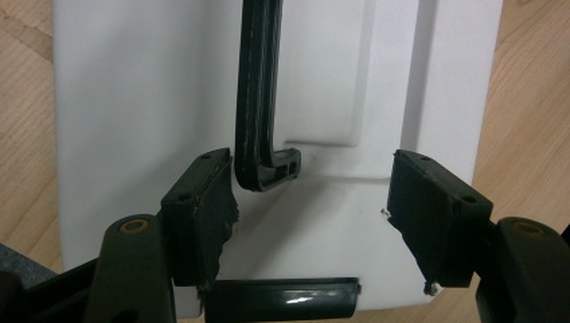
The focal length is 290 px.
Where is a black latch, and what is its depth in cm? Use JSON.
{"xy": [282, 300], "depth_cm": 12.8}
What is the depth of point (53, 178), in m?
0.128
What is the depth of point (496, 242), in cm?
6.6
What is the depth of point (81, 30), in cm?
10.8
